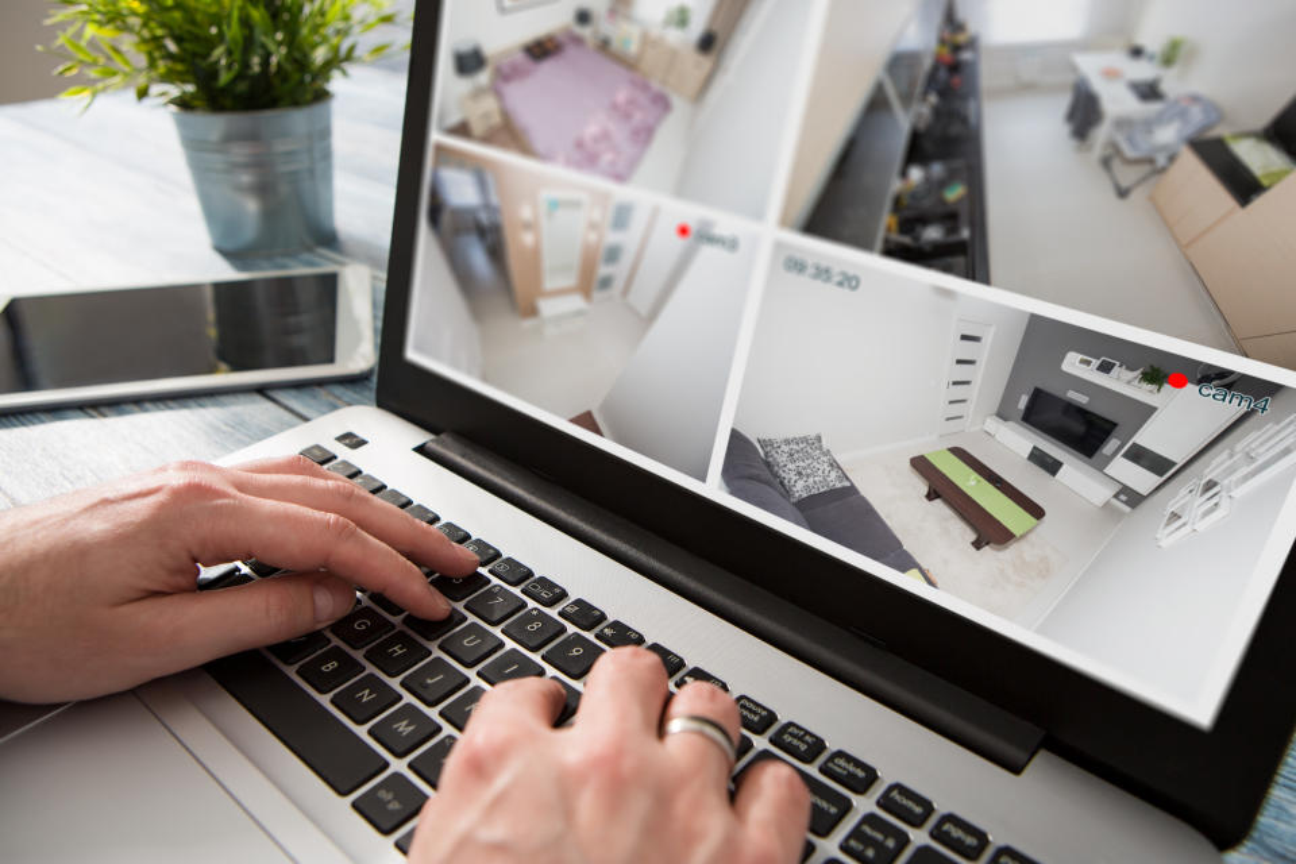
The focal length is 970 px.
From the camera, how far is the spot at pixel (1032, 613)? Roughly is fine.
0.34 m
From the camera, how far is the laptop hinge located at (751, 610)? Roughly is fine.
0.38 m
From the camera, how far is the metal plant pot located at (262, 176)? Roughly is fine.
0.65 m
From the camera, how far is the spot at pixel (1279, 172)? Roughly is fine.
0.33 m
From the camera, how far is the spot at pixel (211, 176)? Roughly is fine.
0.64 m
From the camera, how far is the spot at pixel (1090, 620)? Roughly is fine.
0.33 m
